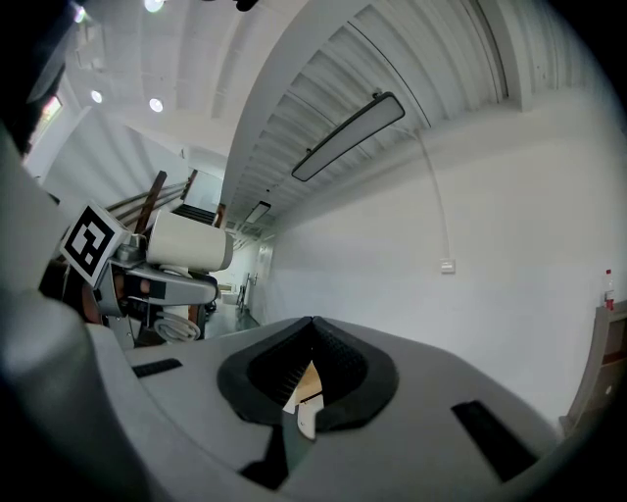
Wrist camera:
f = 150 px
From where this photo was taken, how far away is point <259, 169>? 1.772m
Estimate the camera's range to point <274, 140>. 1.317m
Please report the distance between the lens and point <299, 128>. 1.173m
